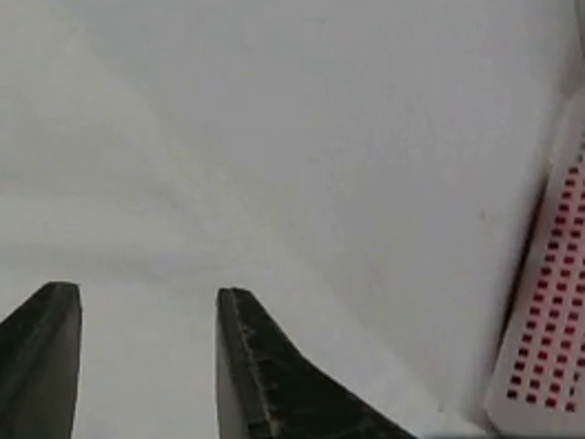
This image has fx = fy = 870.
From where the picture was taken, the spot at pixel (477, 415) is about 24.8 inches away.
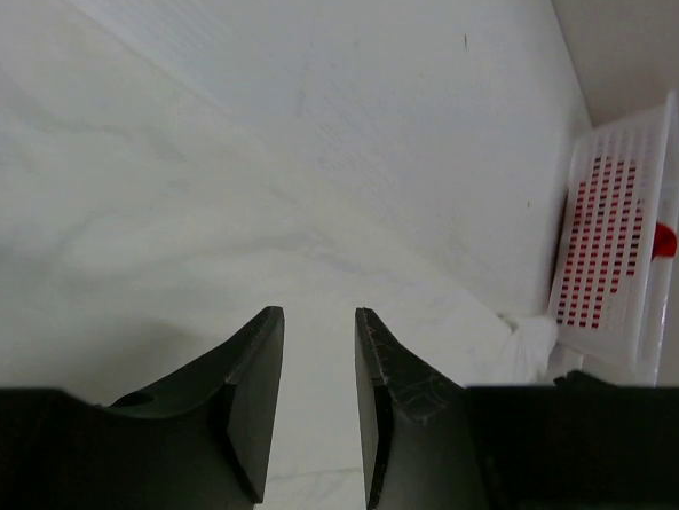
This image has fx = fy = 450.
From where the picture was taken, the spot at pixel (26, 60) is about 5.4 inches away.
